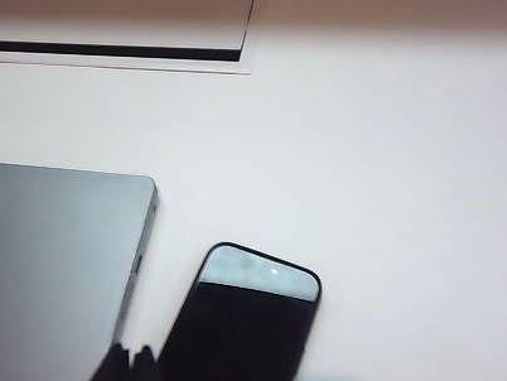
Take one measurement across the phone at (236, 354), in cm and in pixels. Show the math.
True size ≈ 8.1 cm
Edges: (170, 330), (295, 377)
Size in the image = √((295 - 170)² + (377 - 330)²) = 134 px
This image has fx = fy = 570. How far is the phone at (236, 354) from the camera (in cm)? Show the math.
Depth = focal length · true size / size in the image = 570 · 8.1 / 134 = 34.5 cm
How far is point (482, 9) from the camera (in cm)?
49.4
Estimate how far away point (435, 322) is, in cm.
35.3
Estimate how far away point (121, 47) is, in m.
0.545
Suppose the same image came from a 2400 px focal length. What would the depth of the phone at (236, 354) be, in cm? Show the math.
Depth = focal length · true size / size in the image = 2400 · 8.1 / 134 = 145.1 cm
